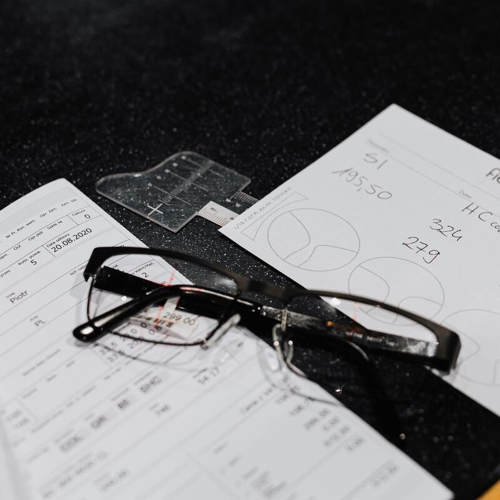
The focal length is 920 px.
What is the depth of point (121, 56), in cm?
46.3
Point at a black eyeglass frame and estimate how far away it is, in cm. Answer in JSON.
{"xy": [283, 294], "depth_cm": 33.1}
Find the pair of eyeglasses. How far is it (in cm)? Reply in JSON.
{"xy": [264, 309], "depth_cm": 33.1}
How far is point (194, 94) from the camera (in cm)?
43.8
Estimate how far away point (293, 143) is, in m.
0.41
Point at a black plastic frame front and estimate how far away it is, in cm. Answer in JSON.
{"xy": [287, 294], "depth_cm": 33.1}
